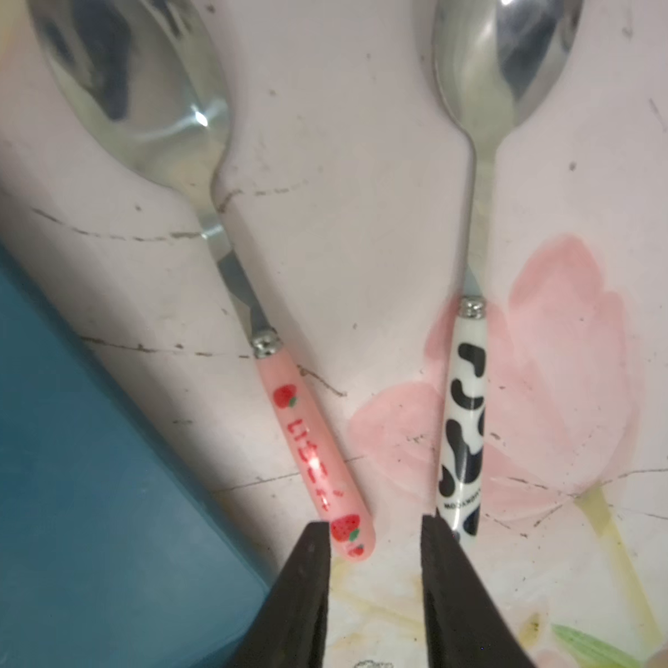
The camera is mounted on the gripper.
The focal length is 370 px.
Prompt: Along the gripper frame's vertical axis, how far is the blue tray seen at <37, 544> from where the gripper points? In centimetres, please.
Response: Down: 2.8cm.

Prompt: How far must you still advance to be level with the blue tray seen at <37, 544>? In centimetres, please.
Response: About 1.8cm.

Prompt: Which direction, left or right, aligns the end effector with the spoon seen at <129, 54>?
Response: Left.

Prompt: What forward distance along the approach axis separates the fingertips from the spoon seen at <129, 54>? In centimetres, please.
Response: About 3.4cm.

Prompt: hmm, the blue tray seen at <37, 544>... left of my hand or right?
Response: Left.

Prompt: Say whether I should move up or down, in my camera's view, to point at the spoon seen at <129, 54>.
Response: Up.

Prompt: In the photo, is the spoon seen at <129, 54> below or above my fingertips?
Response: Above.

